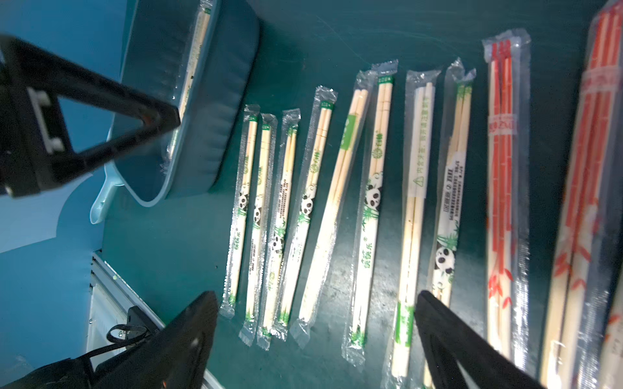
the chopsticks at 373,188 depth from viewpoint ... 17.5 centimetres
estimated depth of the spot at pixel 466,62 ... 14.8 centimetres
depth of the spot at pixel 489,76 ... 14.1 centimetres
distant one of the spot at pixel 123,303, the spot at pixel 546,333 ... the spot at pixel 123,303
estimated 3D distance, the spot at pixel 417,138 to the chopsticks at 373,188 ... 4.7 centimetres
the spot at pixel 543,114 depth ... 12.9 centimetres
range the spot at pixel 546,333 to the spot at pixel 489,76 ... 14.8 centimetres
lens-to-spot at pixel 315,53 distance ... 20.9 centimetres
